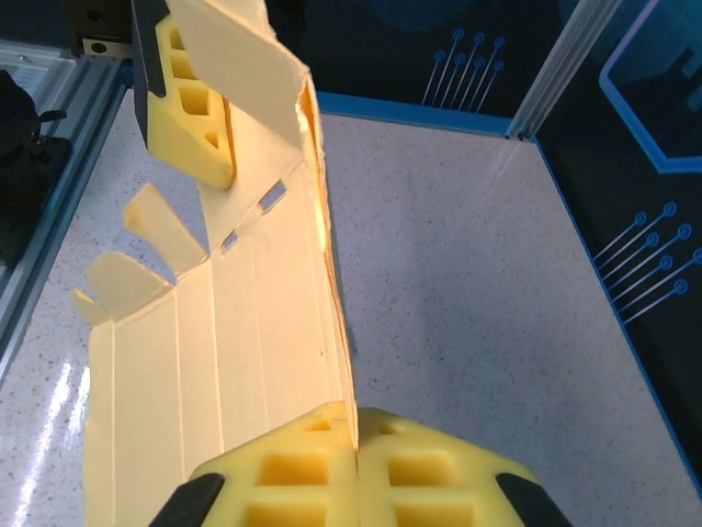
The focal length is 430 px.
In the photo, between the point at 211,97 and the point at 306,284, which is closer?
the point at 306,284

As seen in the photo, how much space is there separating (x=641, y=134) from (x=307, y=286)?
645mm

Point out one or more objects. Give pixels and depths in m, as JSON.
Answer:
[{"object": "creased sheet", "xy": [252, 329], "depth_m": 0.158}]

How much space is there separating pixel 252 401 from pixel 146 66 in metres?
0.125

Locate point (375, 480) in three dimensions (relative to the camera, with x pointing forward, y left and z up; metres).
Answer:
(0.062, -0.003, -0.031)

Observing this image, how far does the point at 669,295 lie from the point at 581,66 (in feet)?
1.353

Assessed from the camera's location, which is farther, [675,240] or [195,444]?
[675,240]

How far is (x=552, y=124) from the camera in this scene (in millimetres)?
775

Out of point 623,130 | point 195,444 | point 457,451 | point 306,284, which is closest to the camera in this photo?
point 457,451

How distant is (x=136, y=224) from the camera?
218mm

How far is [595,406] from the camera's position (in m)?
0.497

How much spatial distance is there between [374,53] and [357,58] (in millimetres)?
31

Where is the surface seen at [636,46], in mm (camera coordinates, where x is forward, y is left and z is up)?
(609, -407, 317)

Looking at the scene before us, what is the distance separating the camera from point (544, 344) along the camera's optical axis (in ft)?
1.751

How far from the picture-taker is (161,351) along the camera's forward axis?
214mm

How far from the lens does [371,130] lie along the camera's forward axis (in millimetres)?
716

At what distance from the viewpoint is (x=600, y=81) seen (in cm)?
67.1

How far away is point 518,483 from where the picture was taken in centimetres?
6.0
